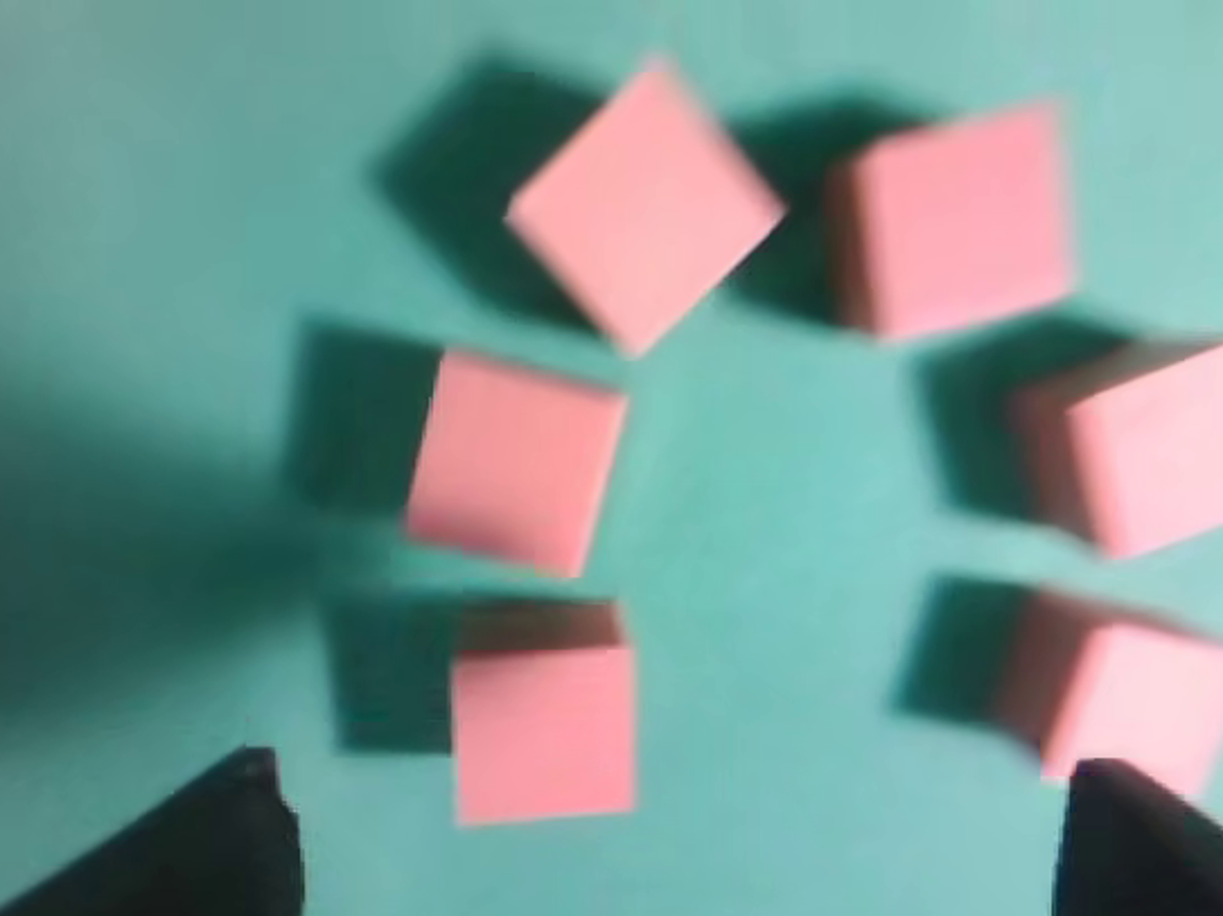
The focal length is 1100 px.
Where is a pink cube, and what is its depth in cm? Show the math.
Pixel: (650, 204)
Endpoints: (576, 135), (716, 285)
Size in the image = sqrt((716 - 576)**2 + (285 - 135)**2) = 205 px
True size ~ 3.5 cm
Depth = focal length * true size / size in the image = 1100 * 3.5 / 205 = 18.8 cm
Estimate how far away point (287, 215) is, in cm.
21.7
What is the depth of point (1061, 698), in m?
0.225
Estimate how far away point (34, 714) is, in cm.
22.2
